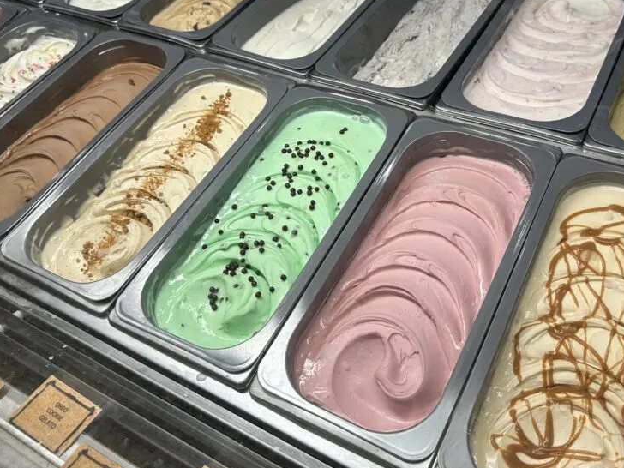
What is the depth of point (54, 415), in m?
0.565
